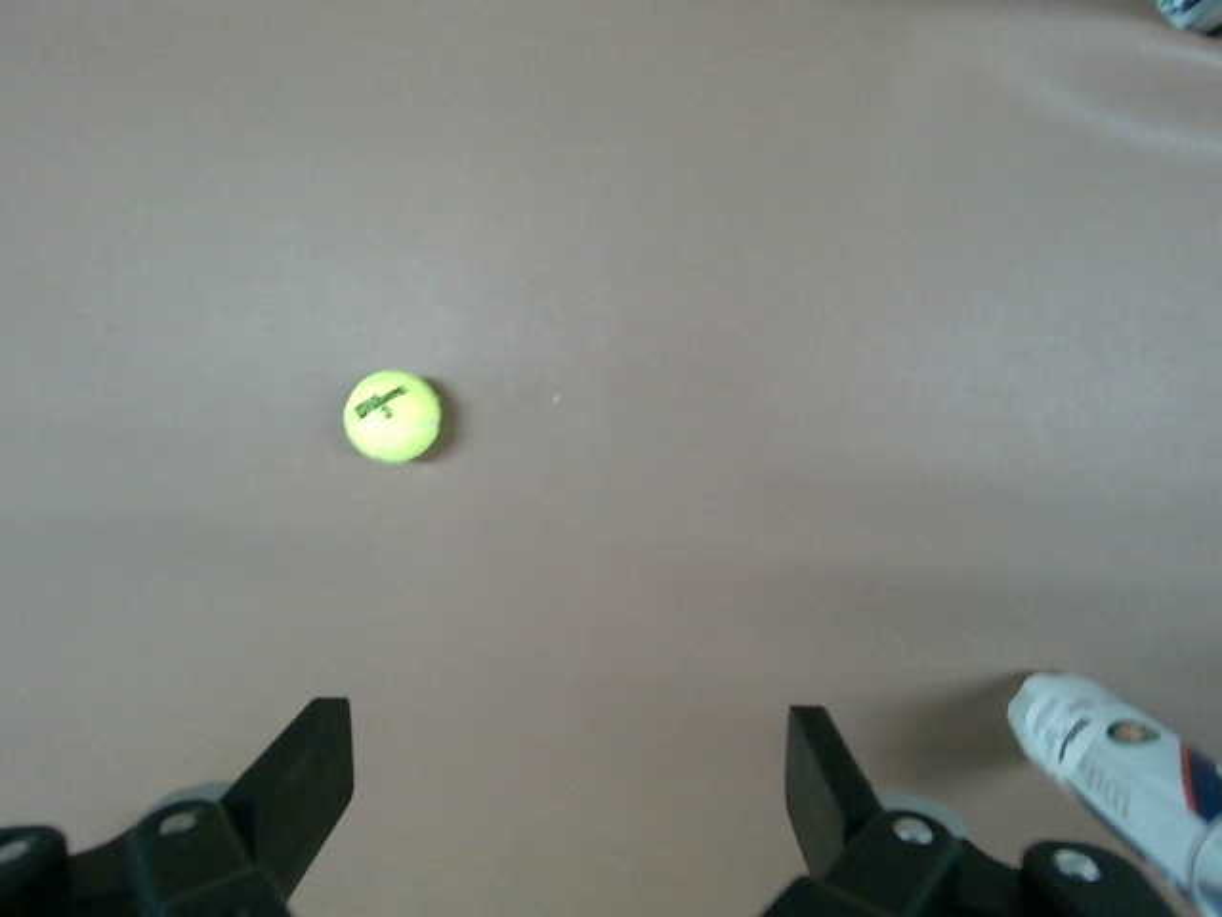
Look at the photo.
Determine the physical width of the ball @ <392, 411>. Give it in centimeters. Around 6.9cm
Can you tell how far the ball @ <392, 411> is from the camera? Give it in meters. Around 0.534m
